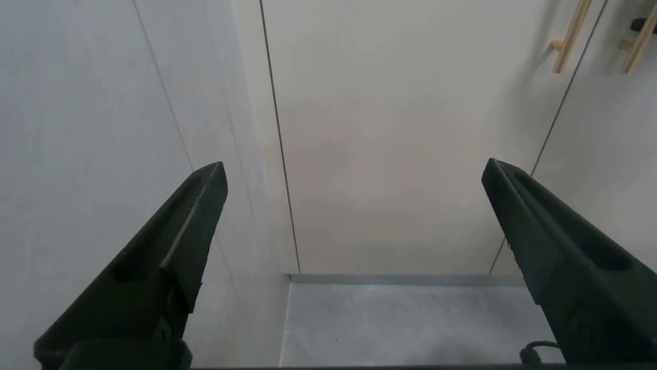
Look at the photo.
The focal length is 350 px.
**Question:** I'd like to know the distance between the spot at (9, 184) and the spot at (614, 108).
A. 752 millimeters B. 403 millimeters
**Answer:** A

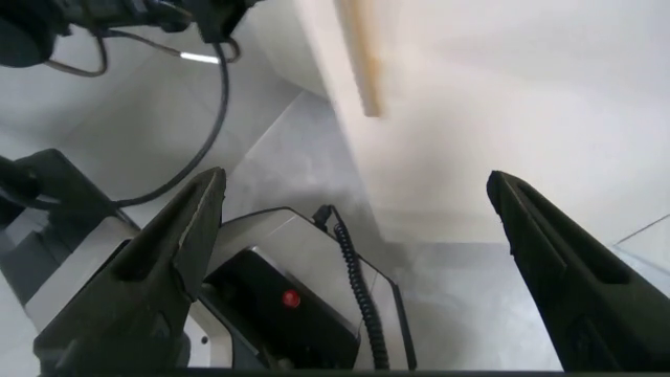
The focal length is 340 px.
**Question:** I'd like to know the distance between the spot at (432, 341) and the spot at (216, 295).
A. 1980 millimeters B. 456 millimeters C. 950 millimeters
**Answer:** B

